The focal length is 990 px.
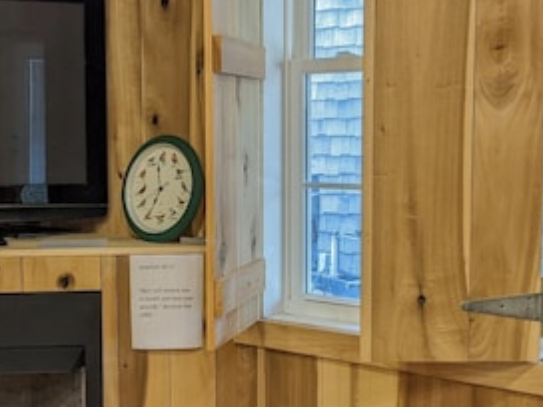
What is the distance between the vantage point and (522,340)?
211 cm

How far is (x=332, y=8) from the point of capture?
2.61 metres

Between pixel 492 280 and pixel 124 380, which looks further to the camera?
pixel 124 380

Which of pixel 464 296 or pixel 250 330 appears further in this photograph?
pixel 250 330

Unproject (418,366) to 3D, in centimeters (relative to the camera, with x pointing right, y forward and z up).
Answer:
(34, 230, -38)

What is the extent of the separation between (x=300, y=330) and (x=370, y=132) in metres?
0.59

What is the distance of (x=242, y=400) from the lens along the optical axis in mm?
2642

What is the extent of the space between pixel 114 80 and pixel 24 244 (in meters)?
0.54

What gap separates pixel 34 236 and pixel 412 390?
1.16 metres

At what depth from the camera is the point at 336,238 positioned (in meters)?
2.63

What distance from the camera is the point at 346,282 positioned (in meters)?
2.63

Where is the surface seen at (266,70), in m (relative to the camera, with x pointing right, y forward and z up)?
(-0.01, 2.58, 0.34)

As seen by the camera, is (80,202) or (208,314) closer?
(208,314)

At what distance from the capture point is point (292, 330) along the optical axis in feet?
8.32

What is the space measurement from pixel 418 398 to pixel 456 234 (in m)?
0.44

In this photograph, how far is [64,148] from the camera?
2730 millimetres

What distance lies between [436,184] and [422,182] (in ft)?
0.10

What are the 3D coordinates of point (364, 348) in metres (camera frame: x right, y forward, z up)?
(0.21, 2.23, -0.33)

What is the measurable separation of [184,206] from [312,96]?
0.45 metres

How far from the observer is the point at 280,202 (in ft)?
8.84

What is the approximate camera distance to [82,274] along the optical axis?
2.55 m
